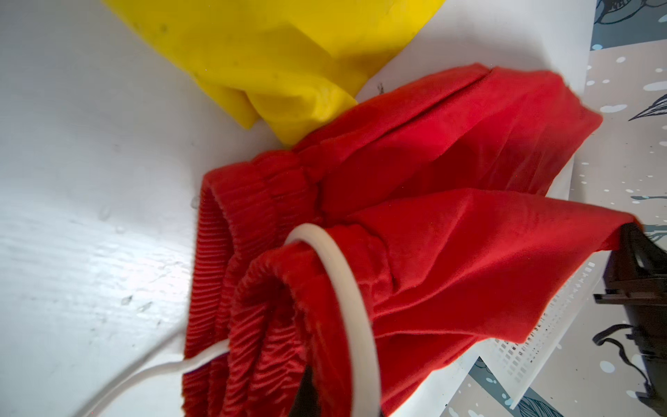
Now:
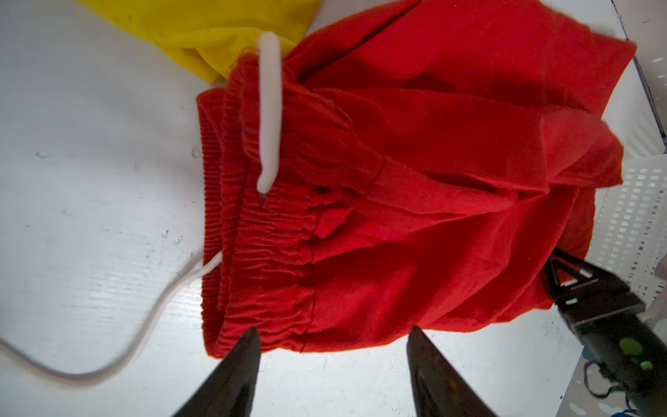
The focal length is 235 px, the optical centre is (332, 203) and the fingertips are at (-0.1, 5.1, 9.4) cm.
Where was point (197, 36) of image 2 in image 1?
[252, 77]
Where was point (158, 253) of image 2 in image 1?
[111, 324]
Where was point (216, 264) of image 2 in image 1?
[208, 361]
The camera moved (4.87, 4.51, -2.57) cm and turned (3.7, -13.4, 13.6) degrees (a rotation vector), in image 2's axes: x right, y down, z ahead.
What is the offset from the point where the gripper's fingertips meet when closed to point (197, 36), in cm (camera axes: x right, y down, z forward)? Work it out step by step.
Same point in image 1: (252, 77)
Lens distortion: small
Without the rotation = (252, 77) rotated by (-3.7, 13.4, -13.6) degrees = (288, 117)
Parallax in x = 288 - 197 = 91 px
Pixels from centre = 288 - 332 = -44 px
Depth = (focal length · move right - pixels from centre · move ahead) / parallax = (235 · 4.87 - (-44) · (-2.57)) / 91 = (1144.45 - 113.08) / 91 = 1031.37 / 91 = 11.3 cm
Right of the camera ≈ -6.5 cm
Down from the camera ≈ -7.5 cm
Offset = (right, down, depth) - fingertips = (-6.5, -7.5, 11.3) - (-0.1, 5.1, 9.4) = (-6.4, -12.6, 1.9) cm
If I closed now, would that point be between the fingertips? no
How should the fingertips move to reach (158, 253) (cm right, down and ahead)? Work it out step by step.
Same point in image 1: (111, 324)
Lens distortion: small
Without the rotation = (111, 324) rotated by (-3.7, 13.4, -13.6) degrees = (221, 361)
Parallax in y = 361 - 253 = 108 px
Pixels from centre = 361 - 203 = 158 px
Depth = (focal length · move down - pixels from centre · move ahead) / parallax = (235 · 4.51 - 158 · (-2.57)) / 108 = (1059.85 - (-406.06)) / 108 = 1465.91 / 108 = 13.6 cm
Right of the camera ≈ -10.1 cm
Down from the camera ≈ 2.7 cm
Offset = (right, down, depth) - fingertips = (-10.1, 2.7, 13.6) - (-0.1, 5.1, 9.4) = (-10.0, -2.4, 4.2) cm
If I closed now, would that point be between the fingertips? no
